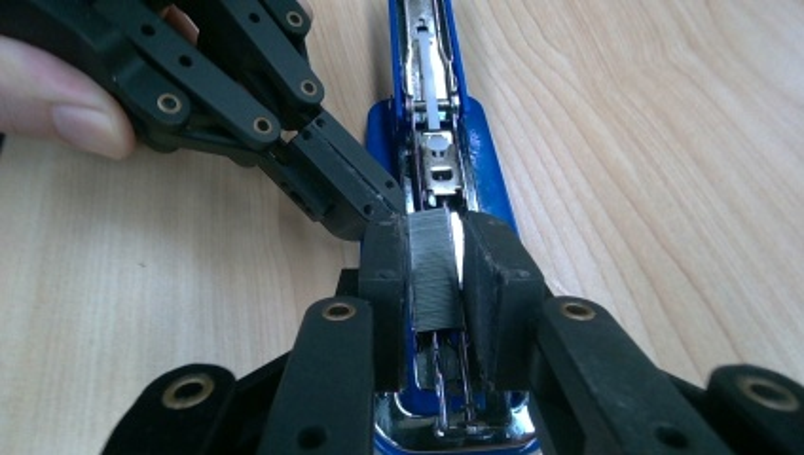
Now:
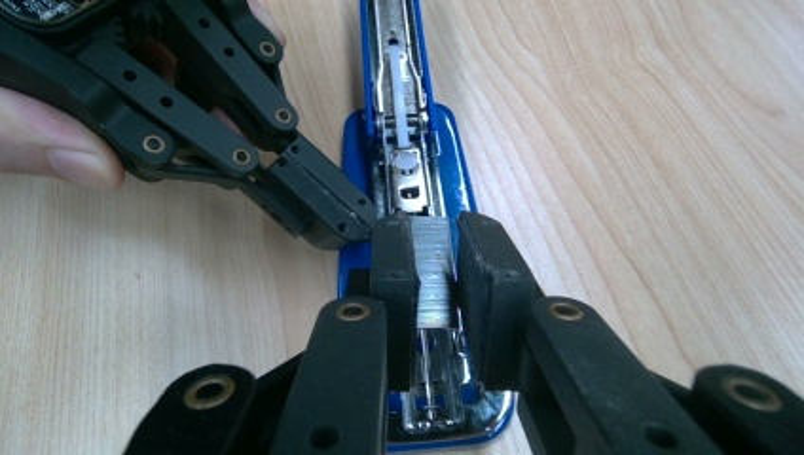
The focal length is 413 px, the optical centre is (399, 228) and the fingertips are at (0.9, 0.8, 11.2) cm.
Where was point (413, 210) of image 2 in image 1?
[445, 193]
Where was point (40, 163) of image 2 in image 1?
[44, 122]
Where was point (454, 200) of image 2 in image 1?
[484, 191]
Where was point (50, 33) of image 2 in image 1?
out of view
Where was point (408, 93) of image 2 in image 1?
[438, 78]
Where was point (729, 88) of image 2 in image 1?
[768, 88]
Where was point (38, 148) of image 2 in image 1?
[43, 104]
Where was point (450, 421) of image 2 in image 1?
[480, 428]
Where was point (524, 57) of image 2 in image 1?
[552, 56]
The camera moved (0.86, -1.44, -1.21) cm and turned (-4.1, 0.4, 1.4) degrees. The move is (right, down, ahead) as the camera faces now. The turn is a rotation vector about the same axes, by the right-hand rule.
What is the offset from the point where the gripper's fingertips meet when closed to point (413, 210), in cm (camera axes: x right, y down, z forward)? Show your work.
Match in image 1: (445, 193)
Lens distortion: small
With the camera's turn undone = (445, 193) rotated by (4.1, -0.4, -1.4) degrees = (441, 162)
Shift in y = 162 − 210 = -48 px
Pixels from centre = 162 − 228 = -66 px
Depth = (focal length × move down − pixels from centre × move ahead) ÷ shift = (413 × (-1.44) − (-66) × (-1.21)) ÷ (-48) = (-594.72 − 79.86) ÷ (-48) = -674.58 ÷ (-48) = 14.1 cm
Right of the camera = (x − centre x) × depth ÷ focal length = (413 − 399) × 14.1 ÷ 413 = 0.5 cm
Down from the camera = (y − centre y) × depth ÷ focal length = (210 − 228) × 14.1 ÷ 413 = -0.6 cm
Offset = (right, down, depth) − fingertips = (0.5, -0.6, 14.1) − (0.9, 0.8, 11.2) = (-0.4, -1.4, 2.9) cm
Between the fingers? no
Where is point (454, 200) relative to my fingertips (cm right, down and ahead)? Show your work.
Match in image 1: (484, 191)
Lens distortion: small
With the camera's turn undone = (484, 191) rotated by (4.1, -0.4, -1.4) degrees = (480, 159)
Shift in y = 159 − 200 = -41 px
Pixels from centre = 159 − 228 = -69 px
Depth = (focal length × move down − pixels from centre × move ahead) ÷ shift = (413 × (-1.44) − (-69) × (-1.21)) ÷ (-41) = (-594.72 − 83.49) ÷ (-41) = -678.21 ÷ (-41) = 16.5 cm
Right of the camera = (x − centre x) × depth ÷ focal length = (454 − 399) × 16.5 ÷ 413 = 2.2 cm
Down from the camera = (y − centre y) × depth ÷ focal length = (200 − 228) × 16.5 ÷ 413 = -1.1 cm
Offset = (right, down, depth) − fingertips = (2.2, -1.1, 16.5) − (0.9, 0.8, 11.2) = (1.3, -1.9, 5.3) cm
Between the fingers? no
